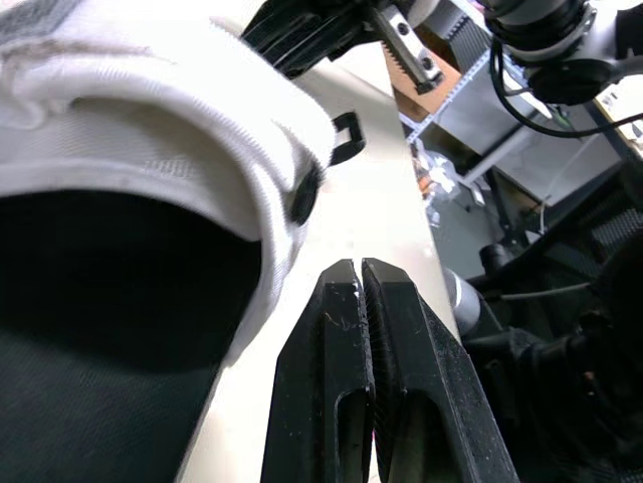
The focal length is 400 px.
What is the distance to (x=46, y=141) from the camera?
84mm

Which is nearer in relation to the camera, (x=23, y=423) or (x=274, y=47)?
(x=23, y=423)

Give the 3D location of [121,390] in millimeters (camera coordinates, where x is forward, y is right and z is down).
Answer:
(98, -51, 37)

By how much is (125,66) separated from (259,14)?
11.2cm

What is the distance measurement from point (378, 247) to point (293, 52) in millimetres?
112

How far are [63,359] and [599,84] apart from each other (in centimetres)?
40.1

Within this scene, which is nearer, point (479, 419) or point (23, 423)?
point (479, 419)

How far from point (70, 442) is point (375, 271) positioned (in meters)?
0.08

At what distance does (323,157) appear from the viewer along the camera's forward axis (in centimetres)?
9.7

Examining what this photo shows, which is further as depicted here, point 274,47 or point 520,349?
point 520,349

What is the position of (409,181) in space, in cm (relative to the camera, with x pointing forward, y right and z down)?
(29.5, 6.4, -4.5)

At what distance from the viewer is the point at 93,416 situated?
9.3cm

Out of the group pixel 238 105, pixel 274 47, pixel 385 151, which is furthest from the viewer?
pixel 385 151

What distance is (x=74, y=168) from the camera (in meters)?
0.09

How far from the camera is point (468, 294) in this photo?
45.8cm

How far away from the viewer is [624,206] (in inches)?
19.57

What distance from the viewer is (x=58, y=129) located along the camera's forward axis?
83 millimetres

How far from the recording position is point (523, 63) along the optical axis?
13.08 inches

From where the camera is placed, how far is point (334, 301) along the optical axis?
0.07 meters

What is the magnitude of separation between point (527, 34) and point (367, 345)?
0.32 m

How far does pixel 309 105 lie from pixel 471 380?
2.83 inches

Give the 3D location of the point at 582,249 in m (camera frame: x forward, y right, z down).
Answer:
(0.540, 0.357, 0.010)

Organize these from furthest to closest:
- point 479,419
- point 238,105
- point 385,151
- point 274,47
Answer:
1. point 385,151
2. point 274,47
3. point 238,105
4. point 479,419
